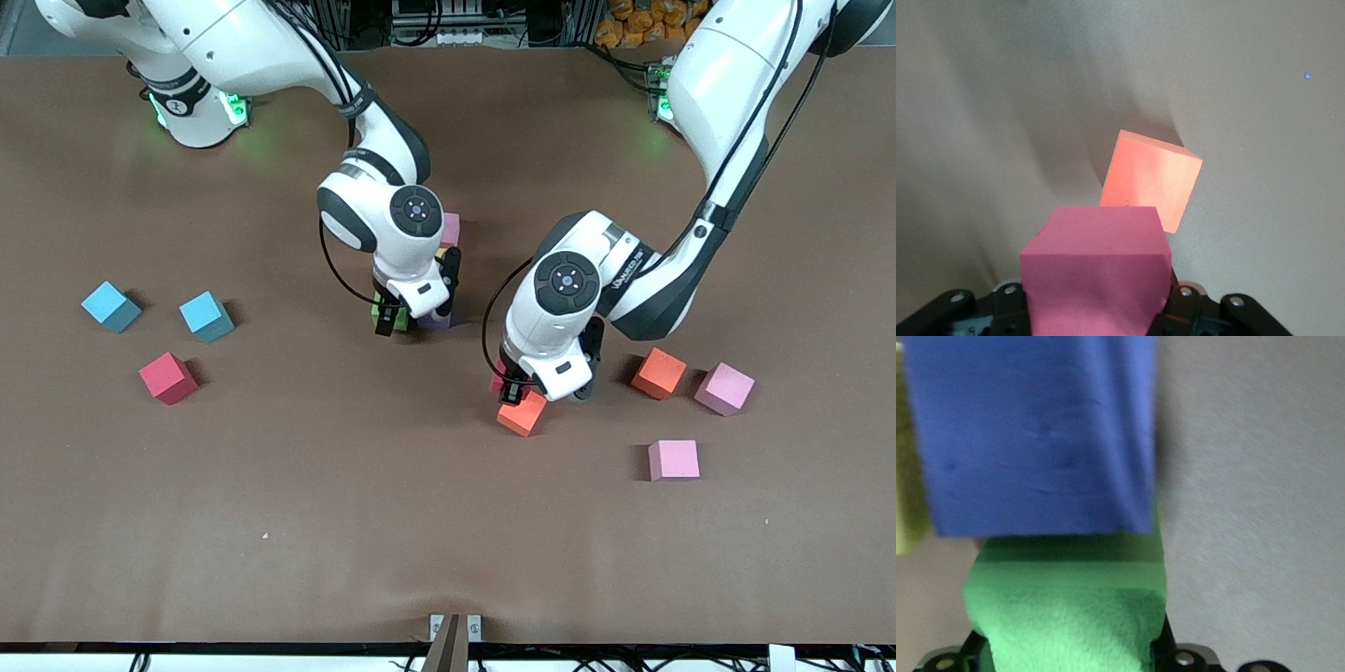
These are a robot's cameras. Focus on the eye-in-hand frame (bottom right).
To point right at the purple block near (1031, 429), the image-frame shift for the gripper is up.
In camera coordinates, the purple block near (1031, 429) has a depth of 11 centimeters.
